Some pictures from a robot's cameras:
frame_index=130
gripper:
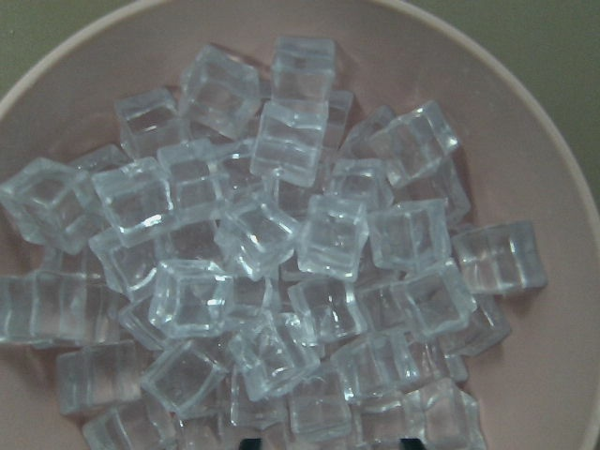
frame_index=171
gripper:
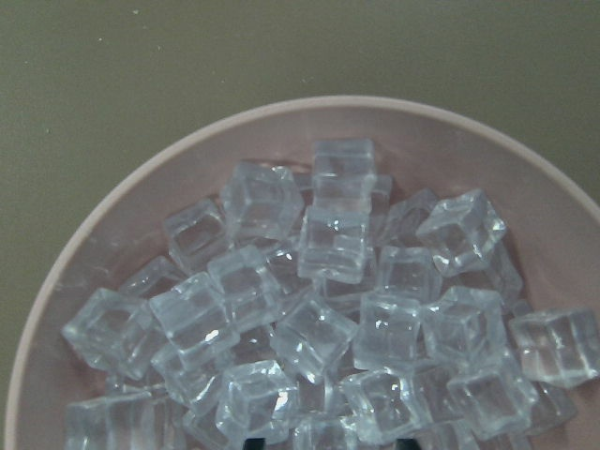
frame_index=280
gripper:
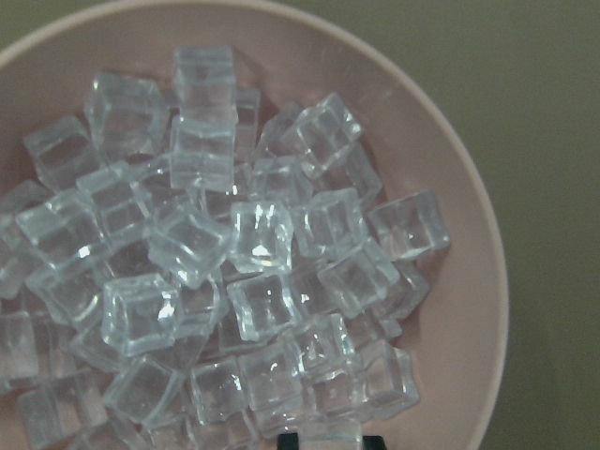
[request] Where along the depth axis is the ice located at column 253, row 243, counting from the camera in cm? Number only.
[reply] 18.4
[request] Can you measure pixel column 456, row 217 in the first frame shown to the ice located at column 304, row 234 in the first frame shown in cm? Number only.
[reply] 6.1
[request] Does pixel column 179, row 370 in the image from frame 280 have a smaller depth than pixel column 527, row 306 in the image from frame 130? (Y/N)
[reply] N
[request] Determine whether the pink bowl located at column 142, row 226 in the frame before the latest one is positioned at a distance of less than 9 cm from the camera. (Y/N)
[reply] N
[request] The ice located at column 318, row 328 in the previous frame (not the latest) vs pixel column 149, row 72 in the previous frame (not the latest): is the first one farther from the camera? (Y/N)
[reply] N
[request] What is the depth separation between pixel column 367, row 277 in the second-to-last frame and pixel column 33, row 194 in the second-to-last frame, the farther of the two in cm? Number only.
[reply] 6.6
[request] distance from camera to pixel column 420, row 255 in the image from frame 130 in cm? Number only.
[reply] 16.1
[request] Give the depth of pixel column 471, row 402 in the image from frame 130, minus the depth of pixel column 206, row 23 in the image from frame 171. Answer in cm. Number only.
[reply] -7.8
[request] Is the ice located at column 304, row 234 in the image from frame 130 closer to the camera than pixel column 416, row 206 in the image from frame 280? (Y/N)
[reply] Y
